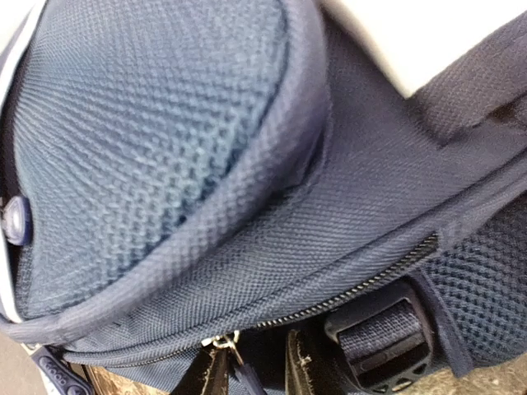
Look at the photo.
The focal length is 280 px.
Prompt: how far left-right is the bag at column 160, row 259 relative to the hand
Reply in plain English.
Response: 17 mm left or so.

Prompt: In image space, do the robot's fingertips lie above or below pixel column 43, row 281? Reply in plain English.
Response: The robot's fingertips appear below pixel column 43, row 281 in the image.

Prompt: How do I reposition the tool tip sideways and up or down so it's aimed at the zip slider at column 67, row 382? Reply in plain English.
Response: Move 77 mm left and 15 mm down to align with the zip slider at column 67, row 382.

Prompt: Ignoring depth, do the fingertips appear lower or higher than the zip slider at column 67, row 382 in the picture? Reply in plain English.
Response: The fingertips are higher in the picture.

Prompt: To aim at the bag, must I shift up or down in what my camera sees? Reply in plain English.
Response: Should be up.

